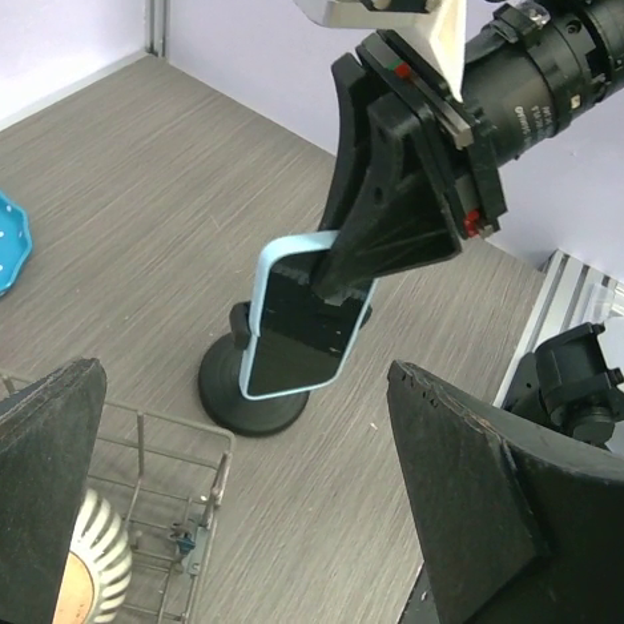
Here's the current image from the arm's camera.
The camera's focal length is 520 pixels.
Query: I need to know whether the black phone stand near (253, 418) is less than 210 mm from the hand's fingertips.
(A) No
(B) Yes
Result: A
